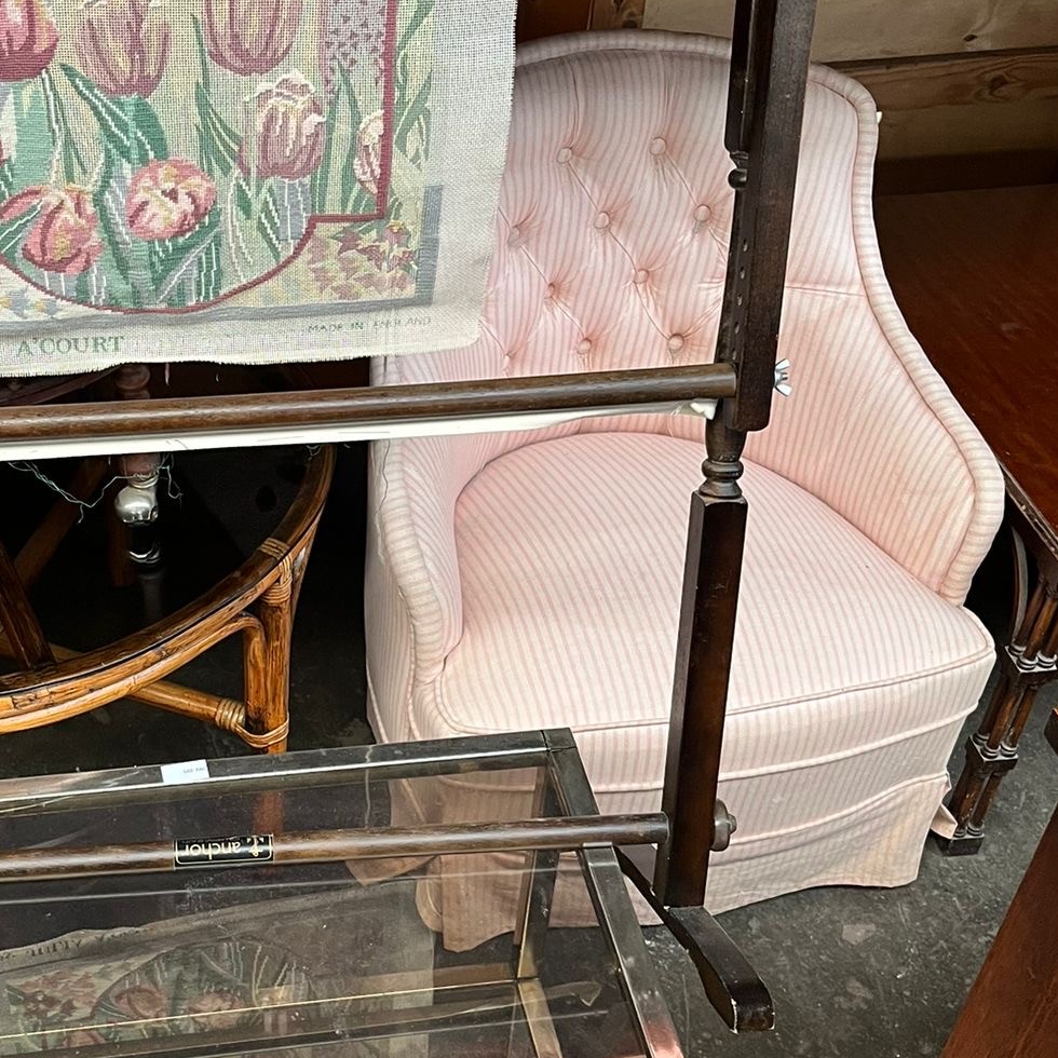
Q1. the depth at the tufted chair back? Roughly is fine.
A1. 6 feet

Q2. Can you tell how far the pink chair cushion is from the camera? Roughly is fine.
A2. 6 feet

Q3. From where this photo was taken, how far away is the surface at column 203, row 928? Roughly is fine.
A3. 5 feet

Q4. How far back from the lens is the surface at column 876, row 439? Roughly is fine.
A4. 6 feet

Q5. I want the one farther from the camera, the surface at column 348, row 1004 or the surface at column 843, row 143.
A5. The surface at column 843, row 143

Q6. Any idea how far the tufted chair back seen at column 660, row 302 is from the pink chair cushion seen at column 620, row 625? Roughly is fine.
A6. 1 foot

